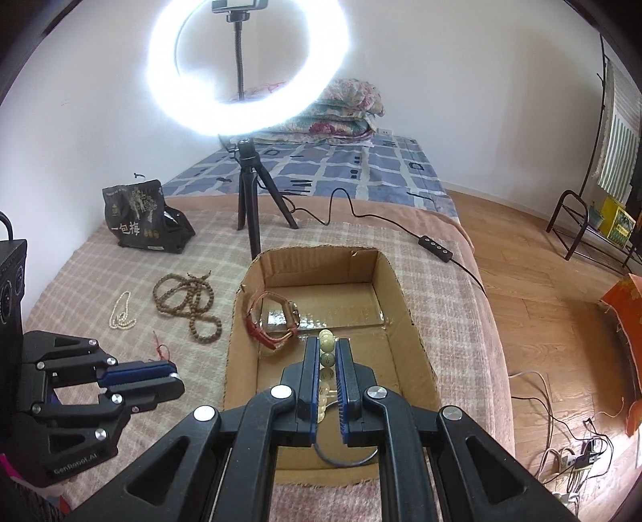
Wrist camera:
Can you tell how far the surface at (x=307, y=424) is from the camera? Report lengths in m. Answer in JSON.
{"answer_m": 0.068}
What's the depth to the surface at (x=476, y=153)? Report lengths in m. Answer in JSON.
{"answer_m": 1.234}
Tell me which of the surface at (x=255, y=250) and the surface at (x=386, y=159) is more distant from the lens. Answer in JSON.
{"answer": "surface at (x=386, y=159)"}
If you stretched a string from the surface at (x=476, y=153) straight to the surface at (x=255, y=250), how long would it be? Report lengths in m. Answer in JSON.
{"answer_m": 1.599}
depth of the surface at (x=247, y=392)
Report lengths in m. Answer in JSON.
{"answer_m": 0.217}
